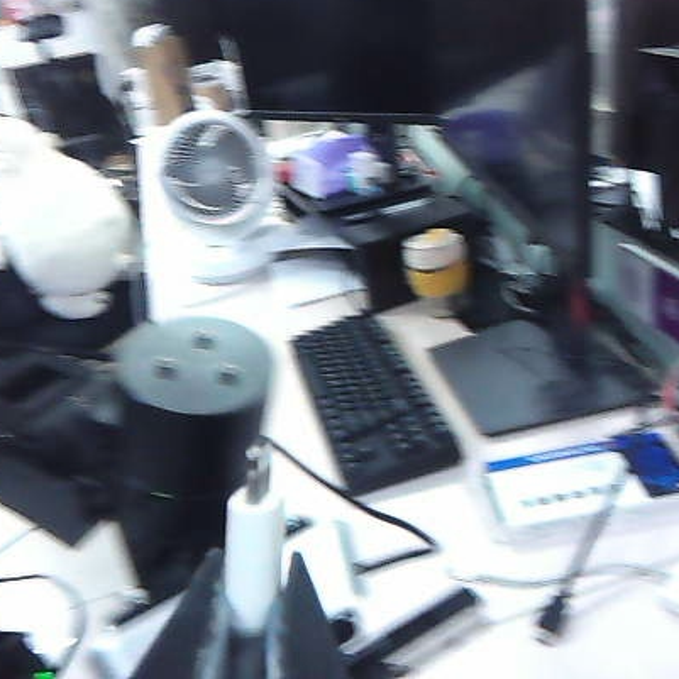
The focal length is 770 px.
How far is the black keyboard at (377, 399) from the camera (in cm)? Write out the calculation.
Actual span ≈ 13.0 cm
Endpoints: (321, 423), (419, 382)
Apparent span = √((419 - 321)² + (423 - 382)²) = 106 px
Depth = focal length · actual span / apparent span = 770 · 13.0 / 106 = 94.4 cm
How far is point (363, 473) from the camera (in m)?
0.826
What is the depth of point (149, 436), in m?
0.288
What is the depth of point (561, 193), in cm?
67.4
